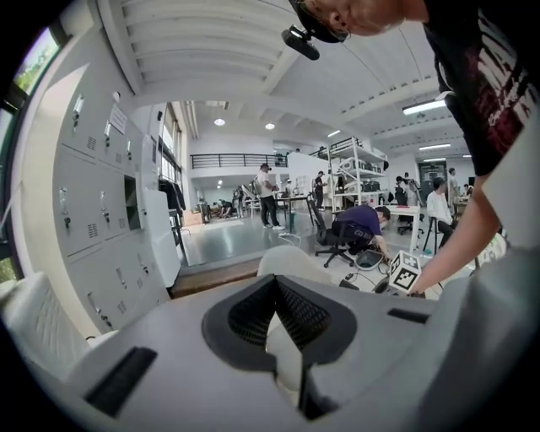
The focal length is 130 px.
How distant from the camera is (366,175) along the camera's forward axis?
2423mm

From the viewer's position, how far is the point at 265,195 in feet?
9.77

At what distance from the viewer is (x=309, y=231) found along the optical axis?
8.447 feet

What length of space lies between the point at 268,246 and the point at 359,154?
8.113ft

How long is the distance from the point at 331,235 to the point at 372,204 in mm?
1599

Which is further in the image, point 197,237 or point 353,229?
point 197,237

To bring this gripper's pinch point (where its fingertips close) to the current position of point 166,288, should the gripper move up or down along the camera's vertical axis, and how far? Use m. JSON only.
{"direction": "down", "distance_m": 0.720}

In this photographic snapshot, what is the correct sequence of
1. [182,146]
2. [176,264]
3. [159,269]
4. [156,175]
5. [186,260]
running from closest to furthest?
[159,269] < [176,264] < [186,260] < [156,175] < [182,146]

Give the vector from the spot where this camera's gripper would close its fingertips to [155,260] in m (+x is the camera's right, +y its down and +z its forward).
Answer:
(-1.105, 0.386, 0.814)

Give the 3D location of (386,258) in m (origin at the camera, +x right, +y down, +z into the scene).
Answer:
(1.623, 0.629, 1.379)

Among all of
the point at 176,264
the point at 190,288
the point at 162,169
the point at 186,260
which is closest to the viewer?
the point at 190,288

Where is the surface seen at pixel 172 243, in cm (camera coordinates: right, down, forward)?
(-121.6, 36.2, 132.1)

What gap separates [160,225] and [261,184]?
7.339 feet

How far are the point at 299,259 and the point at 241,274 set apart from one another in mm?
1013

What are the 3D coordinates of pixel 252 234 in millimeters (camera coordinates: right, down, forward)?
(-398, 451, 2713)

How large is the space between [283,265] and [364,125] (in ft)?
13.56

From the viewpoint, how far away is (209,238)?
2.73 m

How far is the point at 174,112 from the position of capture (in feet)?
10.73

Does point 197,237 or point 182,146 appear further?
point 182,146

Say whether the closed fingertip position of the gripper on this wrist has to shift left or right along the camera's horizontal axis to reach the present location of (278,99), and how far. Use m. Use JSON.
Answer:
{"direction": "right", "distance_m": 0.119}

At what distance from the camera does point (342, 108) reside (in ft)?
6.72

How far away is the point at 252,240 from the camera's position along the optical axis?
92.57 inches

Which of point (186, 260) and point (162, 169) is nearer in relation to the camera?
point (186, 260)

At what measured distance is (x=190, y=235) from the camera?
3.02 metres

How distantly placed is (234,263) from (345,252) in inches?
65.97

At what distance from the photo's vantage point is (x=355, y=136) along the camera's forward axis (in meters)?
2.79

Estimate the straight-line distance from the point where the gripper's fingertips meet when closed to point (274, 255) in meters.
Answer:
0.57
